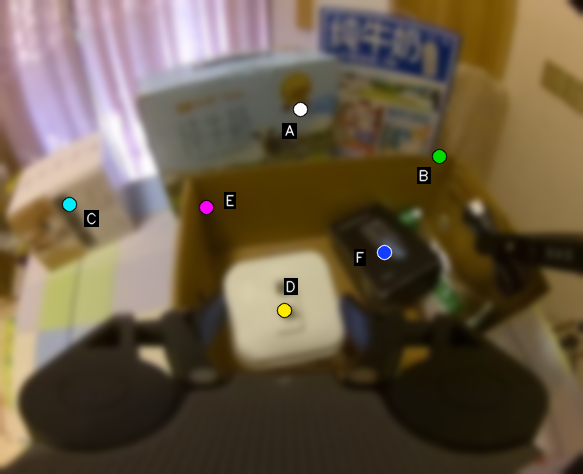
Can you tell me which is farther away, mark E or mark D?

mark E

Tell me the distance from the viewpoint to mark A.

about 35.7 cm

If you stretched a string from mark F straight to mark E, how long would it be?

about 19.7 cm

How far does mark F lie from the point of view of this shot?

about 26.9 cm

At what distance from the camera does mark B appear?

about 29.0 cm

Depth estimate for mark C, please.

about 28.1 cm

